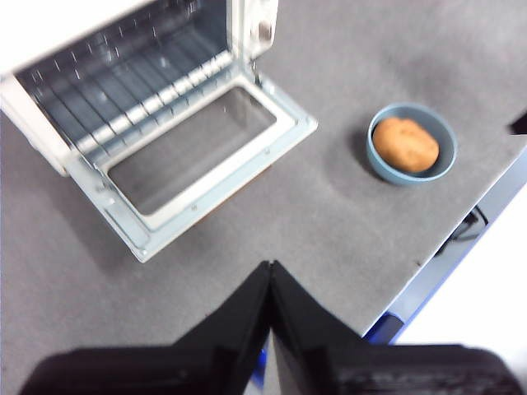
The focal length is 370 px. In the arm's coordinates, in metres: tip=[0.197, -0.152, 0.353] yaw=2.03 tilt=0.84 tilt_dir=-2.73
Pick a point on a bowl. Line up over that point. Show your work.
Bowl: at (412, 145)
Going straight down, the gripper lands at: (255, 364)
Offset right in the picture ≈ 0.205 m
Offset up in the picture ≈ 0.267 m
Picture right, in the arm's axes = (cos(yaw), sin(yaw)) = (cos(2.03), sin(2.03)) = (-0.443, 0.896)
Picture up, in the arm's axes = (-sin(yaw), cos(yaw)) = (-0.896, -0.443)
Move = offset right × picture right + offset up × picture up = 0.205 × (-0.443, 0.896) + 0.267 × (-0.896, -0.443) = (-0.330, 0.065) m
Goal = tip + move = (0.197, -0.152) + (-0.330, 0.065) = (-0.133, -0.087) m
Length of the move = √((-0.330)² + 0.065²) = 0.336 m
Lined up before moving (within 0.02 m)? 0.336 ≥ 0.02, so no
